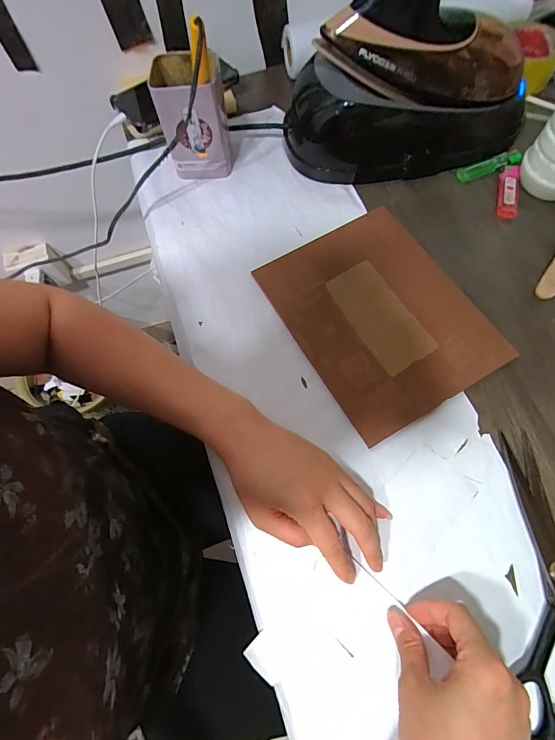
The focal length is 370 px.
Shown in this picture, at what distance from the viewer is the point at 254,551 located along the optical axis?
0.331 m

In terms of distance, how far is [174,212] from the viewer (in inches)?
18.35

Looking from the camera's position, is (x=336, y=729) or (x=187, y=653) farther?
(x=187, y=653)

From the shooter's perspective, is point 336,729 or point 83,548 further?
point 336,729

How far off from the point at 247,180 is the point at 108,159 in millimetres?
196

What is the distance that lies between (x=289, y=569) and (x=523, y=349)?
32.1cm

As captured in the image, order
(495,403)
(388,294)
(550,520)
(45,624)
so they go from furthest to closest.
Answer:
(388,294) > (495,403) > (550,520) > (45,624)

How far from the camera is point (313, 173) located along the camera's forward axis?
0.470m

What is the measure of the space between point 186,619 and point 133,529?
13.2 cm

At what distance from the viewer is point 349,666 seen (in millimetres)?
299

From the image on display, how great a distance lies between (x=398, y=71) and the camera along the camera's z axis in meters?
0.385

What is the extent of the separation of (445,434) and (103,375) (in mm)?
322

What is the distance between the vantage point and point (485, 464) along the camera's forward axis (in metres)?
0.345

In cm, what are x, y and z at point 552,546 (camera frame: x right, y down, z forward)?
(23.2, 14.8, 31.5)

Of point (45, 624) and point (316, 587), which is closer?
point (45, 624)

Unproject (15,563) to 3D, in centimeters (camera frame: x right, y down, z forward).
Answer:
(-14.9, 11.0, 21.2)

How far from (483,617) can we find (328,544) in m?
0.149

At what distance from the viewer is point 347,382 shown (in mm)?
377

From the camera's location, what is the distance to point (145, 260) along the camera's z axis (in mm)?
852

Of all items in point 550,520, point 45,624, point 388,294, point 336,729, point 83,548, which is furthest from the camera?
point 388,294

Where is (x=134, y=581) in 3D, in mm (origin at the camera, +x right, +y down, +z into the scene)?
(-124, 183, 324)

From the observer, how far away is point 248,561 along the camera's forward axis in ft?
1.085

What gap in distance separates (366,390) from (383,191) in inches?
10.74
